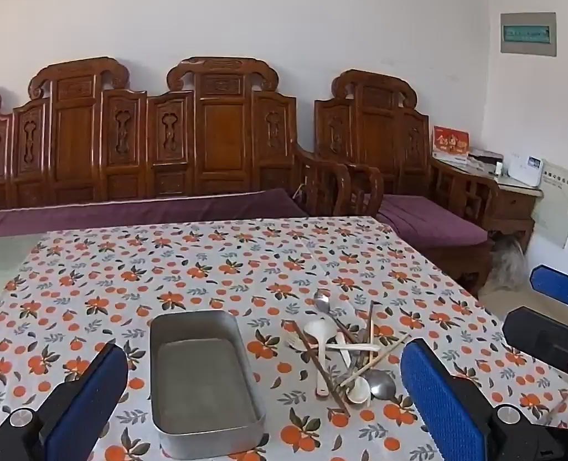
**Question:** Along the camera's viewing axis, how much farther is the spot at (132, 213) than the orange-print tablecloth at (166, 283)? In feet, please. Roughly is fine. Just the number.
**Answer:** 2

**Question:** Checking: how far is the spot at (390, 81) from my camera right now? In feet, please. Roughly is fine. Just the number.
**Answer:** 5

**Question:** What's the camera depth reading for the spot at (188, 94)? In feet, please. Roughly is fine. Just the number.
**Answer:** 5

**Question:** Quick one: depth of the spot at (521, 138)? In feet, please. Roughly is fine. Just the number.
**Answer:** 6

**Question:** Is the spot at (298, 394) more than 2 feet from where the picture was taken?
**Answer:** no

**Question:** Is the spot at (16, 27) less than 2 feet from the camera?
**Answer:** no

**Question:** i need the depth for the spot at (231, 123)
In feet, please. Roughly is fine. Just the number.
**Answer:** 5

